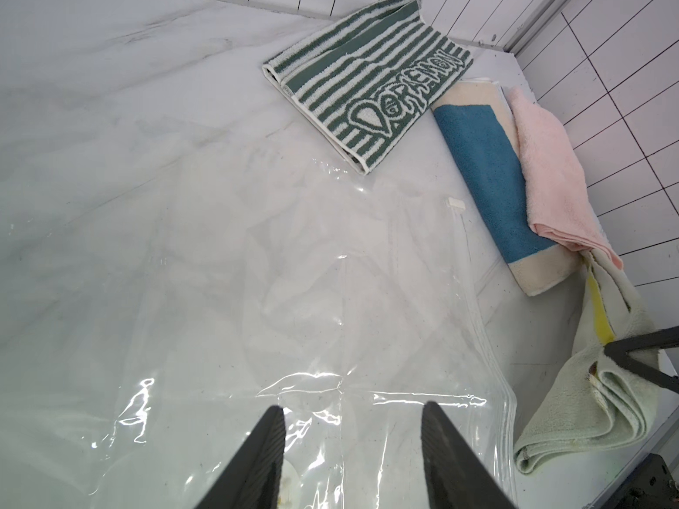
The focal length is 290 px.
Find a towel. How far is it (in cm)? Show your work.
Pixel: (363, 76)
Endpoints: (333, 24), (420, 114)
Size in pixels = sqrt((420 - 333)**2 + (114 - 24)**2) = 125 px
Real size ~ 17.8 cm
Distance = focal length * real size / size in pixels = 290 * 17.8 / 125 = 41.3 cm
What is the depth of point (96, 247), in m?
0.24
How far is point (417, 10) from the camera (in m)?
0.50
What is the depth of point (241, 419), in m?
0.24
